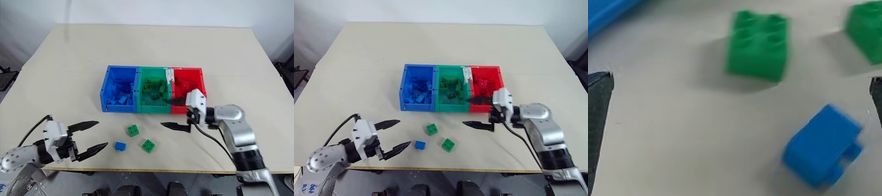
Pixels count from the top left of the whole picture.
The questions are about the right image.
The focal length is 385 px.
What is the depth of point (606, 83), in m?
0.098
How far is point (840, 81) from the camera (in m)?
0.211
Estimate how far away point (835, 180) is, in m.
0.158
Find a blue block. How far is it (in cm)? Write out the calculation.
Location: (822, 145)
Opposite edges: (799, 176), (849, 118)
Apparent span = sqrt((849 - 799)^2 + (176 - 118)^2) = 77 px
Real span ≈ 3.5 cm
Distance = focal length * real span / apparent span = 385 * 3.5 / 77 = 17.5 cm
